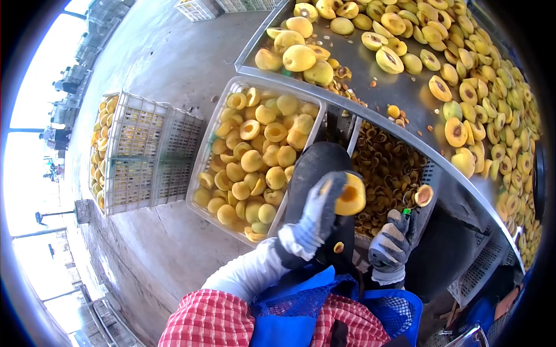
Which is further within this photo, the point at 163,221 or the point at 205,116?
the point at 163,221

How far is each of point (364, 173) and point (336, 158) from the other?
0.825 feet

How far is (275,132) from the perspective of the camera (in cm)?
53.9

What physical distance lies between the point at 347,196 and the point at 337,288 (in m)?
0.182

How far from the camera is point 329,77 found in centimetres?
31.8

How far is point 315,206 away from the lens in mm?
274

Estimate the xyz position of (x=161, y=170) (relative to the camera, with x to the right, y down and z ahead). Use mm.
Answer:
(-542, -46, 714)

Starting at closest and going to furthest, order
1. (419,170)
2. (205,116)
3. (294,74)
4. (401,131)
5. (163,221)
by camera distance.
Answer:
1. (401,131)
2. (294,74)
3. (419,170)
4. (205,116)
5. (163,221)

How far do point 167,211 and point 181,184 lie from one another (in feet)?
0.968

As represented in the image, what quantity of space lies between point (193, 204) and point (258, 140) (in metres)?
0.342

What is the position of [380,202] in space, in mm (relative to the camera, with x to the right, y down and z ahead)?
(347, 76, 519)

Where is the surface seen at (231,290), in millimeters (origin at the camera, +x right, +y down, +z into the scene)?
(-75, 187, 250)

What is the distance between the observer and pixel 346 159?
39.0cm

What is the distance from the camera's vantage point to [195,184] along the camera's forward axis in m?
0.620

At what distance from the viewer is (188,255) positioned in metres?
1.008

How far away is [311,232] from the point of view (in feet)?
0.888

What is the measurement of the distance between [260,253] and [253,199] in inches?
11.92

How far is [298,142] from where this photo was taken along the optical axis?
20.75 inches

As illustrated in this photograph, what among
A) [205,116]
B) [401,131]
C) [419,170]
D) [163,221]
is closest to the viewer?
[401,131]

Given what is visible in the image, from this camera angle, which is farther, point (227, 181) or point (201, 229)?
point (201, 229)

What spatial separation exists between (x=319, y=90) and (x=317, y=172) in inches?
6.73

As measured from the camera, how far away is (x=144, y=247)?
3.670ft
